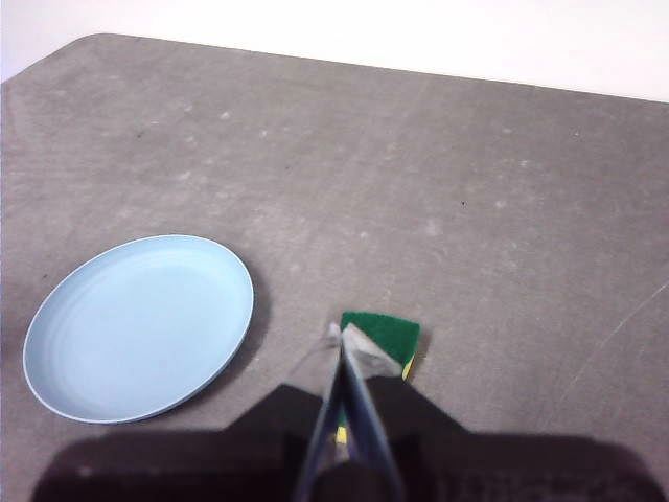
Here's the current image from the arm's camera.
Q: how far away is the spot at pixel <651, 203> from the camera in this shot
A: approx. 0.52 metres
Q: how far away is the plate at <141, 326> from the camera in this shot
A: approx. 0.44 metres
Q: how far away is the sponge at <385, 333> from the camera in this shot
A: approx. 0.39 metres
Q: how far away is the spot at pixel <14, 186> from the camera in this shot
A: approx. 0.61 metres
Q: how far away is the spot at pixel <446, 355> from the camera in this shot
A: approx. 0.41 metres
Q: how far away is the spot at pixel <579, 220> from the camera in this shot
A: approx. 0.51 metres
